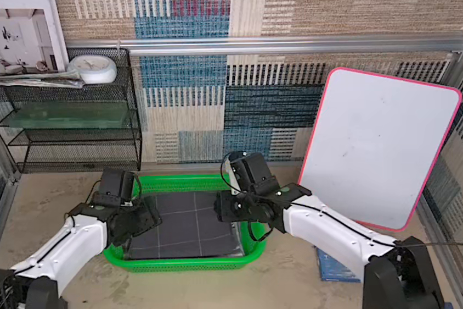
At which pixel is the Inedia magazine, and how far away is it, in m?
(19, 31), 0.846 m
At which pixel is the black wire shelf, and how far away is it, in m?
(93, 127), 0.948 m
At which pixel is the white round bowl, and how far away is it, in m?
(92, 69), 0.908 m
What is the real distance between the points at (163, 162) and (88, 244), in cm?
66.6
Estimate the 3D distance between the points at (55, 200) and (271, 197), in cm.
68.0
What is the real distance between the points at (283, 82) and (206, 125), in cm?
23.5
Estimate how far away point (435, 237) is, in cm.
111.6
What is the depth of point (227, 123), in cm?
115.8
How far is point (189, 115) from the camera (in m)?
1.139
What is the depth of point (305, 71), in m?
1.046
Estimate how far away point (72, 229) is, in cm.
63.2
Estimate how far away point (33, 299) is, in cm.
48.9
